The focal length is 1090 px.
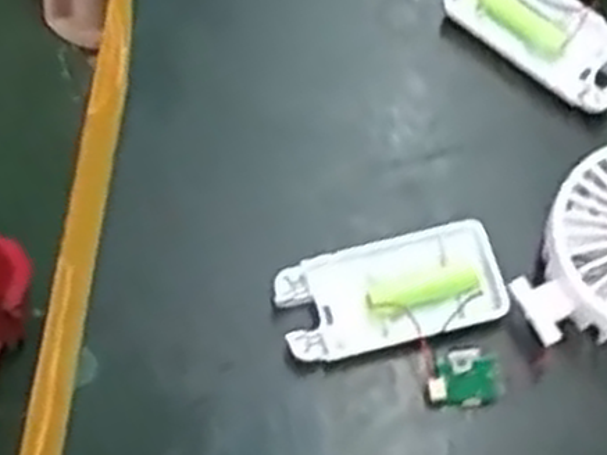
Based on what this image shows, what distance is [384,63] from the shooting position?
533 mm

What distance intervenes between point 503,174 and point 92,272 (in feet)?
0.638

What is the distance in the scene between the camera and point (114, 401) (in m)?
0.456

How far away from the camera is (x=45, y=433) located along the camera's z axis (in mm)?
451

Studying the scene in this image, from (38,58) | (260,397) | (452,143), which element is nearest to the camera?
(260,397)

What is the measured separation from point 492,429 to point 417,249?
83mm

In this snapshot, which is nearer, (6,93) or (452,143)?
(452,143)

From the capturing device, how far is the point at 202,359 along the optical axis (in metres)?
0.467

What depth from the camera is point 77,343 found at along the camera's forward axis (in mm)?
464

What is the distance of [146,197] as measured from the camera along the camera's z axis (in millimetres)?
501

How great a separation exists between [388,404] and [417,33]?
0.620 feet

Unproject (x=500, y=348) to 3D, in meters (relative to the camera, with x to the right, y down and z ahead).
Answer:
(0.084, 0.052, 0.463)

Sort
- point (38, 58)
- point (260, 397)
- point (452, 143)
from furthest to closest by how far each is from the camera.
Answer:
1. point (38, 58)
2. point (452, 143)
3. point (260, 397)

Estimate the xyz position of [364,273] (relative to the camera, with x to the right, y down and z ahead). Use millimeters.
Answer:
(26, 20, 470)

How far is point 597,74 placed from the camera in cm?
51.0

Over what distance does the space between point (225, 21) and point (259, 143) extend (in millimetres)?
71

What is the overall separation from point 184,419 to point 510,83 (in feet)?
0.737

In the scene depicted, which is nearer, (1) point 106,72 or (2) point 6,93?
(1) point 106,72

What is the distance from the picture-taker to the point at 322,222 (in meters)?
0.496

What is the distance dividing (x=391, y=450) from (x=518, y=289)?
0.085m

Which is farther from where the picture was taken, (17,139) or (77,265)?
(17,139)

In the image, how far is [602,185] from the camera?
453mm

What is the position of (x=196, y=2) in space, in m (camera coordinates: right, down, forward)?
(-0.054, -0.113, 0.542)
